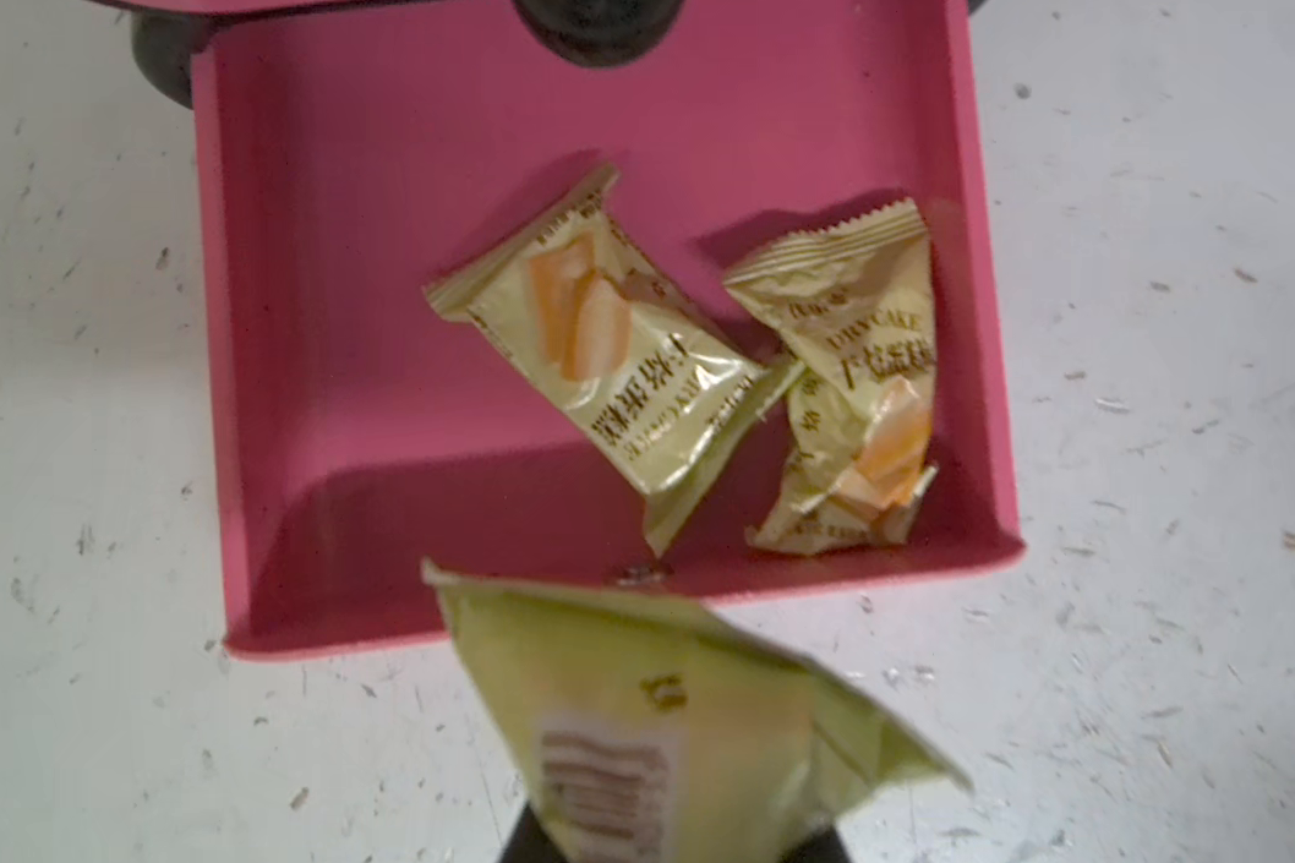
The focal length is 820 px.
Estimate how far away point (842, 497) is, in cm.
18.9
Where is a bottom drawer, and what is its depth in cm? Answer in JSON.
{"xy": [389, 126], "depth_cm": 21.3}
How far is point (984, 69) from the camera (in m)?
0.236
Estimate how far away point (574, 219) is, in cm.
19.5
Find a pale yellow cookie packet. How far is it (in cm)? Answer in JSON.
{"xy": [569, 300], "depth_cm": 19.3}
